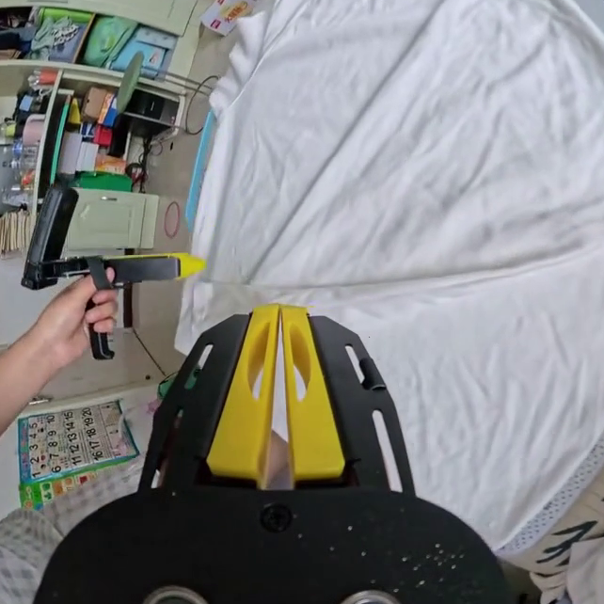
The spot at pixel (353,419) sits 2.7 inches from the camera.
From the viewpoint of this photo, the spot at pixel (370,265) is 8.9 inches away.
The camera sees the spot at pixel (75,165) at a depth of 51.3 inches.
Of the two, the spot at pixel (154,182) and the spot at pixel (499,297), the farther is the spot at pixel (154,182).
From the viewpoint of this photo, the spot at pixel (265,170) is 11.8 inches away.
